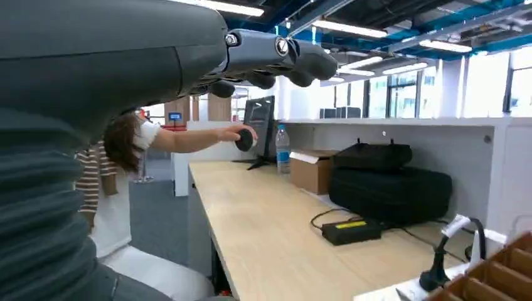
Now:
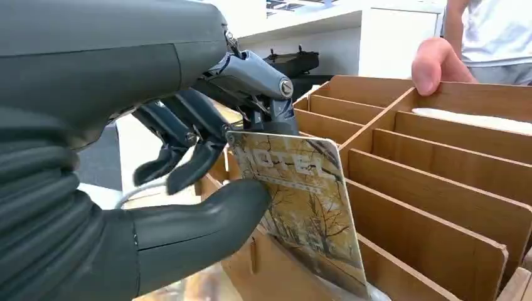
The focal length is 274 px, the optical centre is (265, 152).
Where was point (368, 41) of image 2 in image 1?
[502, 157]
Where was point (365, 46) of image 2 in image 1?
[498, 161]
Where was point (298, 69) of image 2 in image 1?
[393, 164]
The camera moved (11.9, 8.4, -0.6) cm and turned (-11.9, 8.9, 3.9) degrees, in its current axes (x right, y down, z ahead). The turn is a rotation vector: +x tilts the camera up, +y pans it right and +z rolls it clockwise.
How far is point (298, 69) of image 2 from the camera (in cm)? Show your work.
Match in image 1: (393, 164)
Lens distortion: small
With the camera's turn undone = (393, 164) rotated by (11.9, -8.9, -3.9) degrees = (344, 101)
Disparity in x = 344 - 298 = 46 px
Pixels from centre = 344 - 265 = 79 px
Depth = (focal length × move right - pixels from centre × move ahead) / disparity = (274 × 11.9 - 79 × (-0.6)) / 46 = (3260.6 - (-47.4)) / 46 = 3308 / 46 = 71.9 cm
